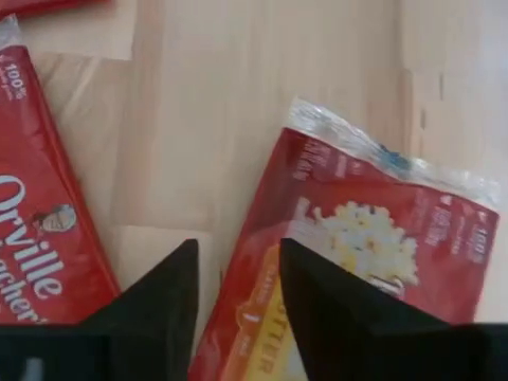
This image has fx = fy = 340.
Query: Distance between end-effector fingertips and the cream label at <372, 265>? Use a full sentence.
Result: Right now, the cream label at <372, 265> is 6.7 centimeters from the gripper tips.
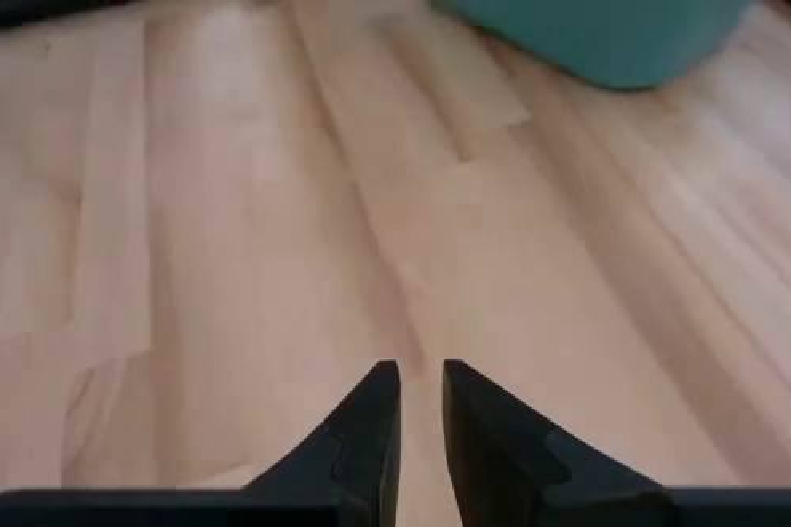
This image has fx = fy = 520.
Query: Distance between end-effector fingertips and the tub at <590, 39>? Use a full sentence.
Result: Right now, the tub at <590, 39> is 33.0 centimeters from the gripper tips.
